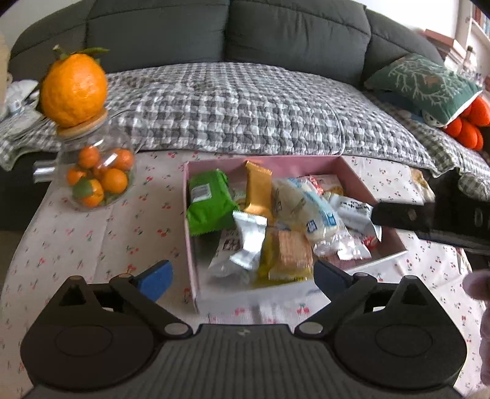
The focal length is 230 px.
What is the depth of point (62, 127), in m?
0.22
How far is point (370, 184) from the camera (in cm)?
37.9
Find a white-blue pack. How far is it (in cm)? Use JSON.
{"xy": [309, 212], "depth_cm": 23.1}
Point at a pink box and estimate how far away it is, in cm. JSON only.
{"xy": [353, 177], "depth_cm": 31.9}
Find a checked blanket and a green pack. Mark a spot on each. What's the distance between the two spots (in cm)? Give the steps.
Checked blanket: at (245, 104), depth ≈ 39.0 cm
Green pack: at (210, 203), depth ≈ 23.2 cm
Gap in the image plane ≈ 18.9 cm
Depth gap = 39.0 − 23.2 = 15.8 cm
Straight-line distance = √(gap in the image plane² + depth gap²) = √(18.9² + 15.8²) = 24.6 cm
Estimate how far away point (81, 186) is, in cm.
26.2
